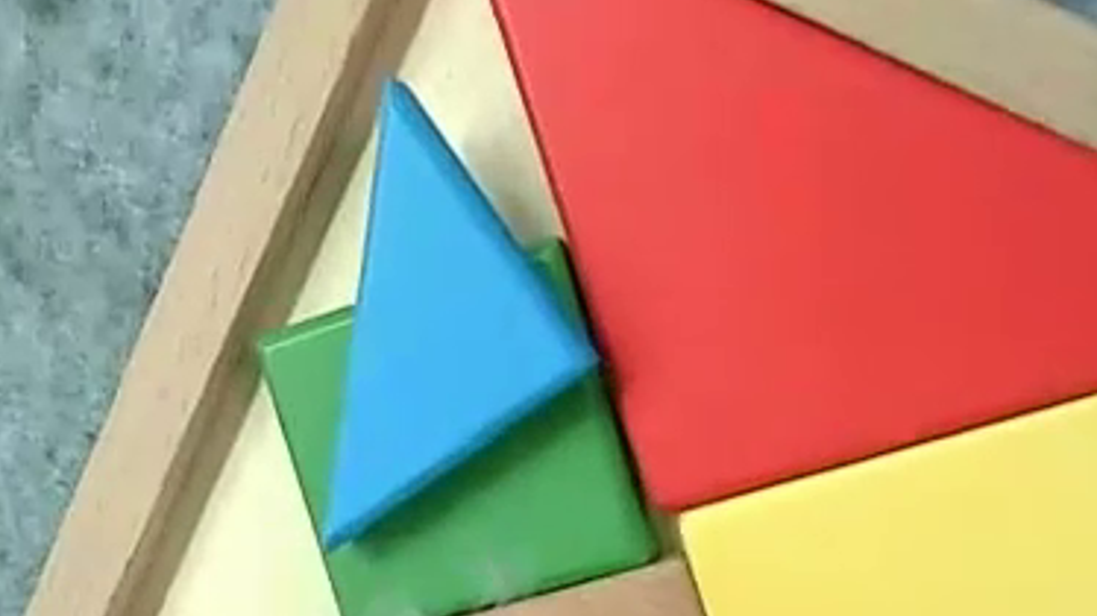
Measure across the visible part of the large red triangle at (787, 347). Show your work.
Actual span ≈ 4.4 cm
Opposite edges: (720, 498), (910, 72)
Span in pixels = √((910 - 720)² + (498 - 72)²) = 466 px
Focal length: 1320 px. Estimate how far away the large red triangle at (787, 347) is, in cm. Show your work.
Distance from the camera = focal length · actual span / span in pixels = 1320 · 4.4 / 466 = 12.5 cm
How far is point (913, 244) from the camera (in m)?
0.126
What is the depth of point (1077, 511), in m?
0.125
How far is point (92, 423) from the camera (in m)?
0.163
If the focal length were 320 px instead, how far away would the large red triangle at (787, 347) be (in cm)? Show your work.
Distance from the camera = focal length · actual span / span in pixels = 320 · 4.4 / 466 = 3.0 cm
